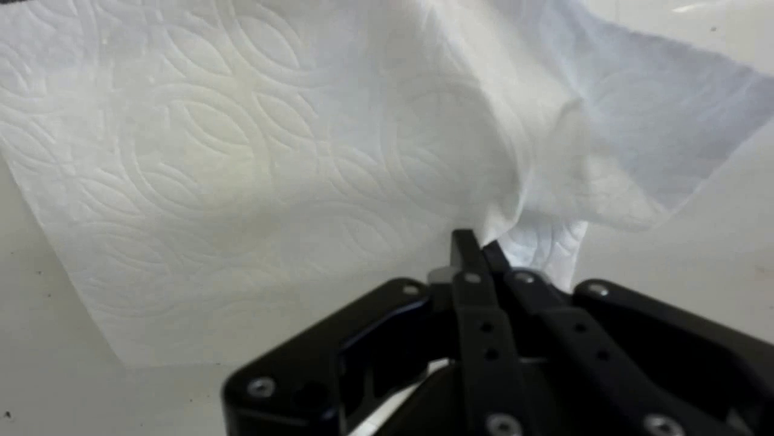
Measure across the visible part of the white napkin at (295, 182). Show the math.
Real size ≈ 28.1 cm
Endpoints: (17, 182), (701, 182)
Apparent size = 701 - 17 = 684 px
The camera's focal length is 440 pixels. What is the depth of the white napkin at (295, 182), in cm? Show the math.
Distance from the camera = focal length * real size / apparent size = 440 * 28.1 / 684 = 18.1 cm
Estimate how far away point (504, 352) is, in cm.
9.0
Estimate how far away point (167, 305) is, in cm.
21.9
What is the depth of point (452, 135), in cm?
17.0
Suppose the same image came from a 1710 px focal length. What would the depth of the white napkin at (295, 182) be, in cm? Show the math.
Distance from the camera = focal length * real size / apparent size = 1710 * 28.1 / 684 = 70.2 cm
